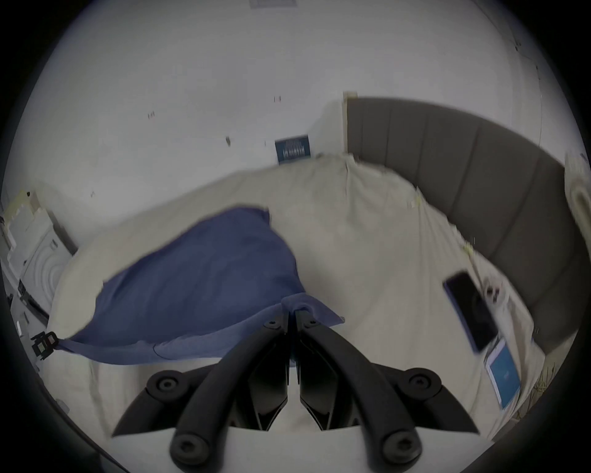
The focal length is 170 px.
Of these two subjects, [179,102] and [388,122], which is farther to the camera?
[179,102]

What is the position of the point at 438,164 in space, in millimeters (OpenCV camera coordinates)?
(368, -188, 328)

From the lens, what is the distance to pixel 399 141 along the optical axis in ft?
1.440

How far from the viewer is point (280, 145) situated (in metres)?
0.806

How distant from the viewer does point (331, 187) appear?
1.751 feet

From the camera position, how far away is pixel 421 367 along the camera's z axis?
163 millimetres

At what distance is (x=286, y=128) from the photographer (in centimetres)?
75.9

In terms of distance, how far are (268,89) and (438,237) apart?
0.868 m

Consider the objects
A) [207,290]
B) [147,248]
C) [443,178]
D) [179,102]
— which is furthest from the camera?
[179,102]

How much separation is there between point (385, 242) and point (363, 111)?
57.6 cm

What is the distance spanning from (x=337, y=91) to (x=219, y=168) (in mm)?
724

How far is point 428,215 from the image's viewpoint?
0.354 meters

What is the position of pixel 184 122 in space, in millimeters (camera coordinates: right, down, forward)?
(-517, -535, 594)

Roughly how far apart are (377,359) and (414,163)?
1.656 feet

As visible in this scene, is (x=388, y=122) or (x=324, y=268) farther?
(x=388, y=122)

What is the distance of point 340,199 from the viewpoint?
0.475 metres

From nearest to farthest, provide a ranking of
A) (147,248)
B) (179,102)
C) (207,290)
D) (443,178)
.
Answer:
1. (207,290)
2. (443,178)
3. (147,248)
4. (179,102)

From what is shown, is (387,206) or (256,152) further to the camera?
(256,152)

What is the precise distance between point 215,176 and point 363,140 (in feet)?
2.390

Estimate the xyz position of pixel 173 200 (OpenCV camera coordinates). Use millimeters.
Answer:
(-598, -178, 710)

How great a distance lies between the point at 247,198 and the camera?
1.872 feet

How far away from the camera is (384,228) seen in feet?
1.203

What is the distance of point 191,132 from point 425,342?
41.53 inches
